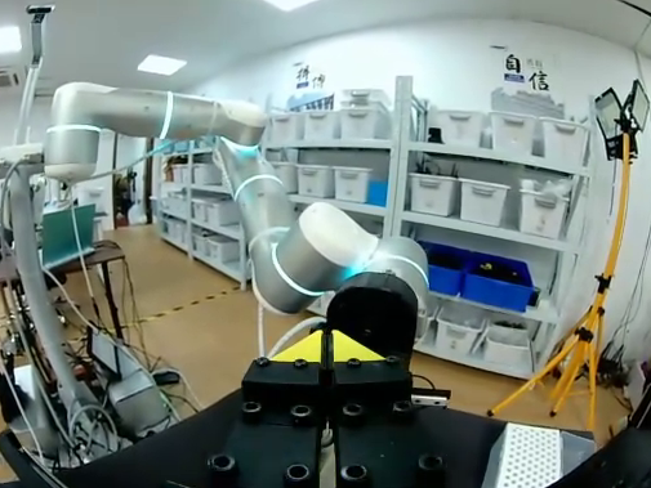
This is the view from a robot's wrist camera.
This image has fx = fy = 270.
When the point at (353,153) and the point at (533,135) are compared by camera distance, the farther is the point at (353,153).
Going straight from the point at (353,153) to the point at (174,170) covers 2.59 meters.
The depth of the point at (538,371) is 1.19 meters.
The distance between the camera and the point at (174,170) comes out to 3.26 meters.
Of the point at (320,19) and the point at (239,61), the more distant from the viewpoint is the point at (239,61).
